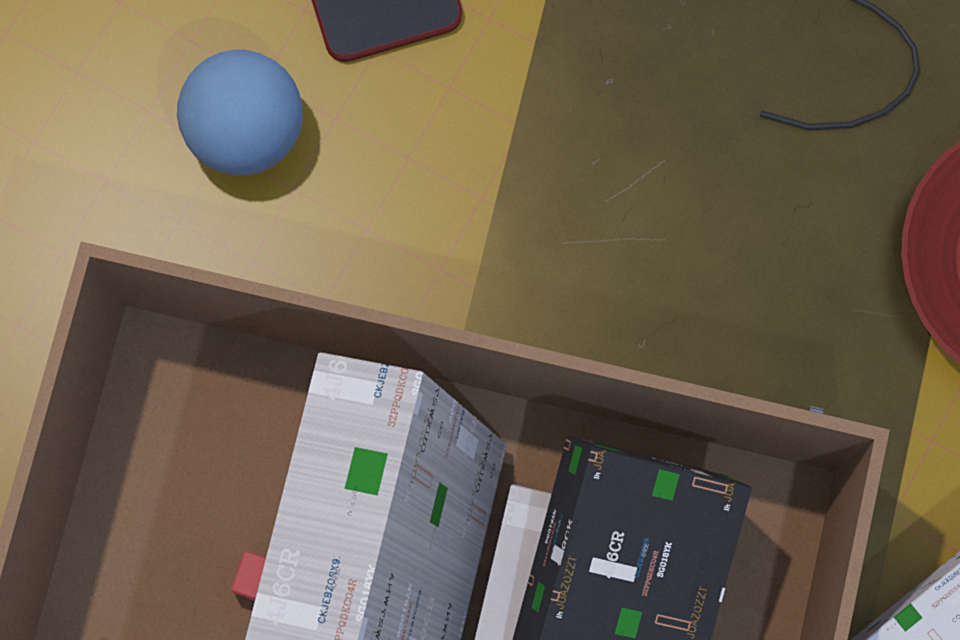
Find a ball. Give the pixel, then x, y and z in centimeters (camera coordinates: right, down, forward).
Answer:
(239,112), at (-12.4, -10.7, 114.5)

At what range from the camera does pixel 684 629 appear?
1.08 metres

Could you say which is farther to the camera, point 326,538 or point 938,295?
point 938,295

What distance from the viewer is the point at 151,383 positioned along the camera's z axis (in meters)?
1.18

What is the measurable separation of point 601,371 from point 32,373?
1.053ft

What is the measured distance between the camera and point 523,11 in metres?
1.23

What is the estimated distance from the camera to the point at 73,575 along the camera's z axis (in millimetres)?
1159

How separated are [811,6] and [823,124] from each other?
6.9cm

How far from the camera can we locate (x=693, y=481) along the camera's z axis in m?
1.08

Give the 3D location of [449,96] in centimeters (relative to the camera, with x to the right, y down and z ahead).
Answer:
(-1.7, -12.3, 121.6)

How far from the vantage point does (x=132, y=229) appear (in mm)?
1200

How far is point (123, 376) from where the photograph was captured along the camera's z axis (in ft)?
3.87

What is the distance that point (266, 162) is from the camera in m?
1.17

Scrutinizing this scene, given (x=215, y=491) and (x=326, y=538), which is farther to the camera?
(x=215, y=491)

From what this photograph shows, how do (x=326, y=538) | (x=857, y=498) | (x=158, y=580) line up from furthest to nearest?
1. (x=158, y=580)
2. (x=857, y=498)
3. (x=326, y=538)

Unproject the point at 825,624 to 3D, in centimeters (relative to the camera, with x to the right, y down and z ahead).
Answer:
(16.8, 14.8, 107.6)

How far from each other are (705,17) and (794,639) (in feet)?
1.13

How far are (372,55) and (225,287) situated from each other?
0.21m
